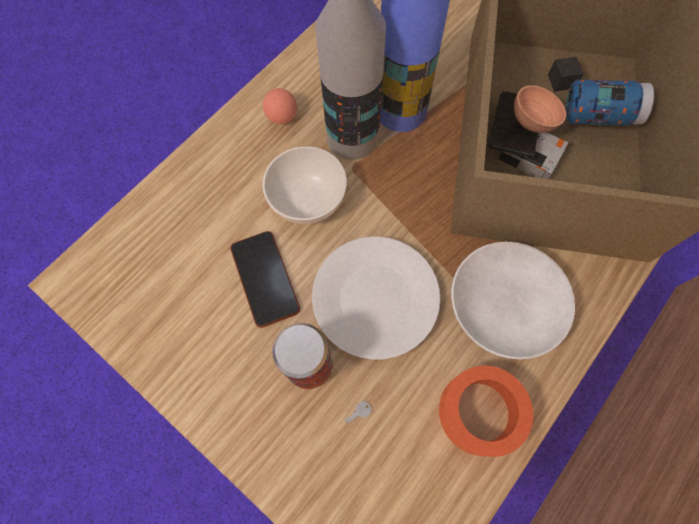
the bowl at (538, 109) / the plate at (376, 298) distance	15.7 in
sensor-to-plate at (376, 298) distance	28.6 in
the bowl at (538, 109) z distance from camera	30.9 in
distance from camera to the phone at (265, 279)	29.0 in
